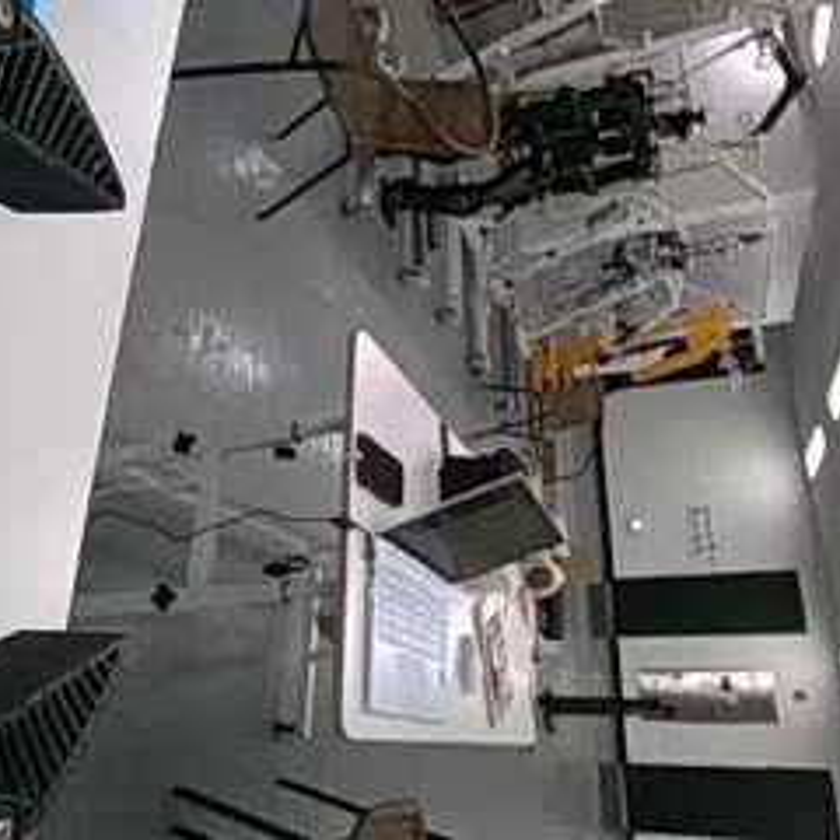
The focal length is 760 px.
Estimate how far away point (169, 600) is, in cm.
122.1
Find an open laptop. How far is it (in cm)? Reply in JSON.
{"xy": [481, 530], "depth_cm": 119.8}
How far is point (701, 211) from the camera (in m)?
6.01
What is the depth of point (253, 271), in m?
2.32
